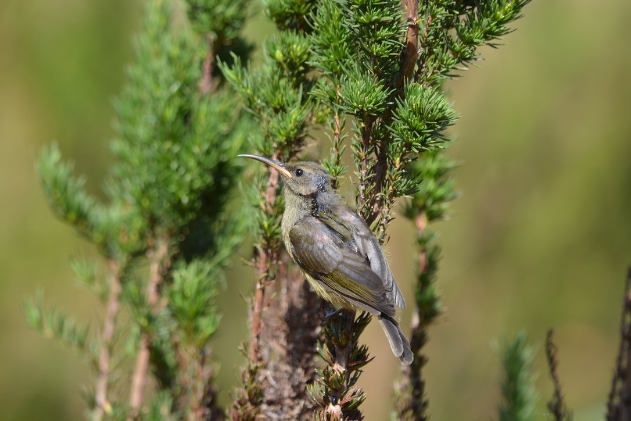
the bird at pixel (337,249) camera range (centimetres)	38.4
